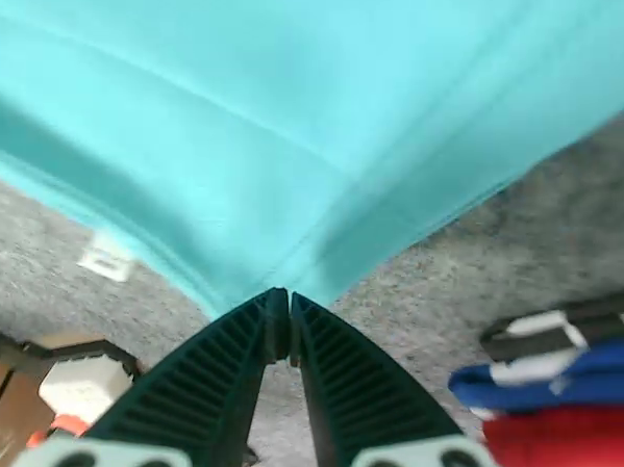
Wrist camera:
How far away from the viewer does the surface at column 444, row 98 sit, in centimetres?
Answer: 10.0
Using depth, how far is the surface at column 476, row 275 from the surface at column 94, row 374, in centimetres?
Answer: 19.4
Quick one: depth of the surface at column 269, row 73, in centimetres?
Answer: 10.5
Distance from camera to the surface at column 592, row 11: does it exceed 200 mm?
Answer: no
